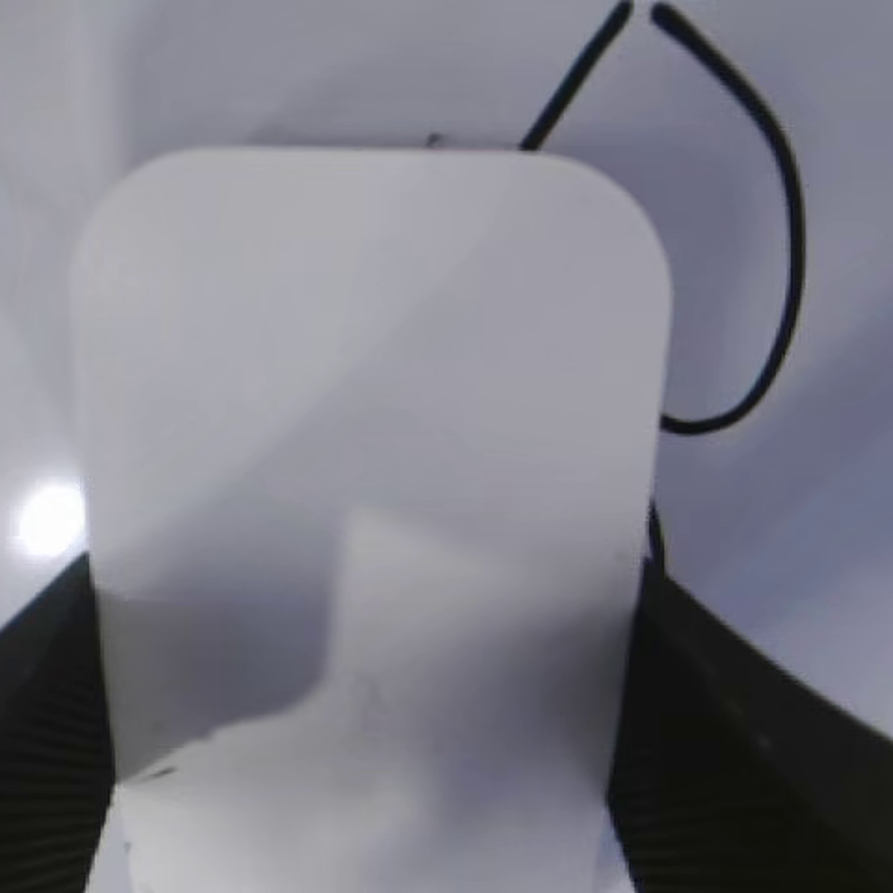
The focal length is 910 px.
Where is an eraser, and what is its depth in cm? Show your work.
Position in the image: (365, 430)
Opposite edges: (88, 519), (646, 519)
Size in the image = 646 - 88 = 558 px
Actual size: about 6.2 cm
Distance = focal length * actual size / size in the image = 910 * 6.2 / 558 = 10.1 cm
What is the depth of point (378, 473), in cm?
10.1
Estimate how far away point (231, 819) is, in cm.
11.2
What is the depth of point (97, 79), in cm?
11.8
